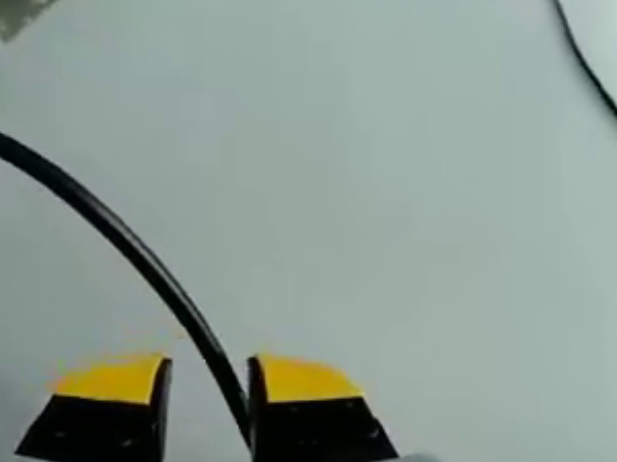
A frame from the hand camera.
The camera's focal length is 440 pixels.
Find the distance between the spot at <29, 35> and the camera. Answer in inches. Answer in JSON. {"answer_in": 20.0}
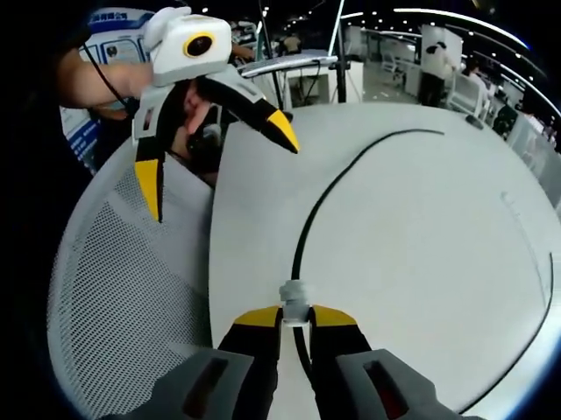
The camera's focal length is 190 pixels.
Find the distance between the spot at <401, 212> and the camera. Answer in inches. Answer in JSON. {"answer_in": 8.6}
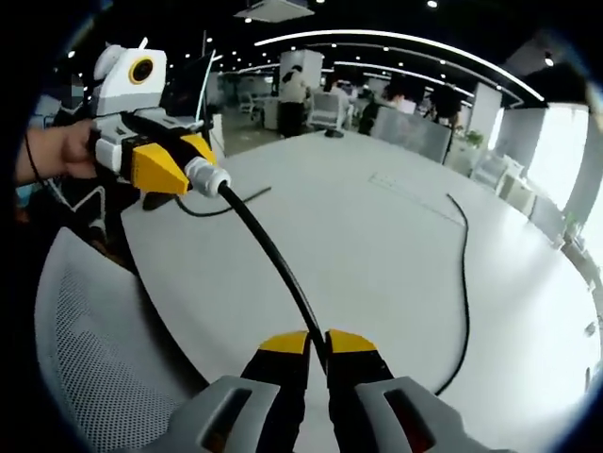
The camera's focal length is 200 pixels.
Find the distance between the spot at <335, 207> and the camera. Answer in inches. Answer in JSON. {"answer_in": 16.5}
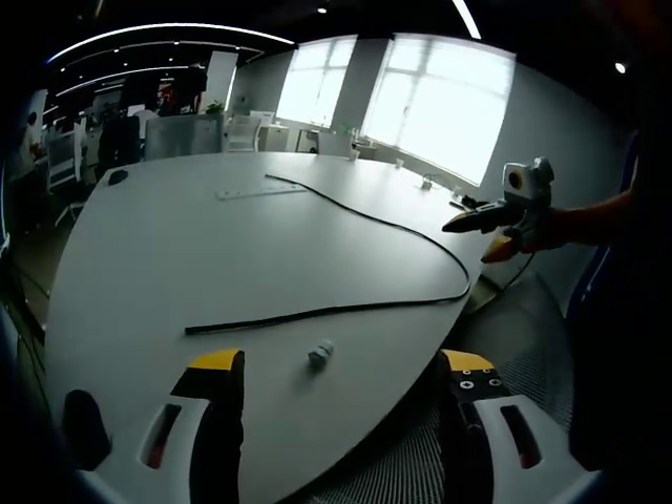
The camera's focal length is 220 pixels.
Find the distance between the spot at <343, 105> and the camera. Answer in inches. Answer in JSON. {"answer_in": 126.8}
